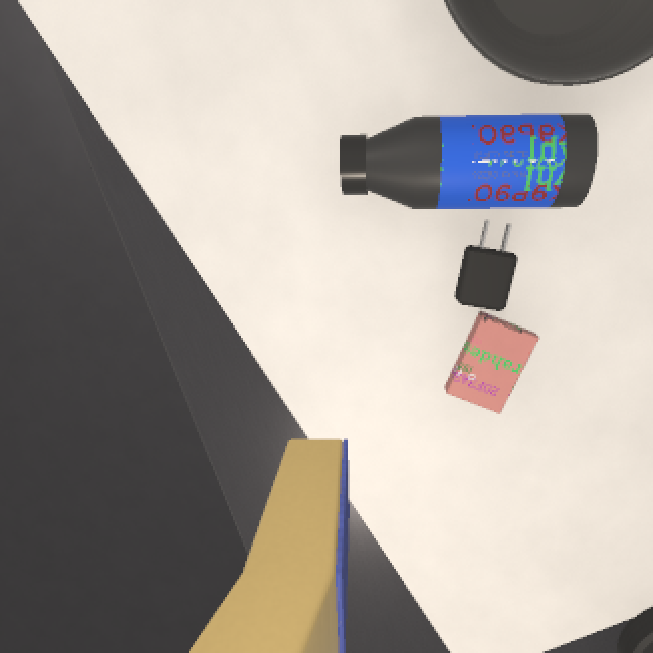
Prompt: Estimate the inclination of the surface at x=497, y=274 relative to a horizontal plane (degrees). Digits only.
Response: 1

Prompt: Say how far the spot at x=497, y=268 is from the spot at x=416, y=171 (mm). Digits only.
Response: 74

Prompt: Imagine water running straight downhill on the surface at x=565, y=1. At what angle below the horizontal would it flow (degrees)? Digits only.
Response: 0

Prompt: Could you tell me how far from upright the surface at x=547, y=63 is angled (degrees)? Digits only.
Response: 45

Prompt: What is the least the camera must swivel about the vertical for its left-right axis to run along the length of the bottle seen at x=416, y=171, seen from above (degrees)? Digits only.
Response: 2

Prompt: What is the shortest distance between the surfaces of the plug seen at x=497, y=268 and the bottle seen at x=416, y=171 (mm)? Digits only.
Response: 8

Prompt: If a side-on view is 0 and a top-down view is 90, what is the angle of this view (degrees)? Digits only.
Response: 74

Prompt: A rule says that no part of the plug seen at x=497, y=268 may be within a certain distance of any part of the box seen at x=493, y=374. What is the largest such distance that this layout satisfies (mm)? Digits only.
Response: 4

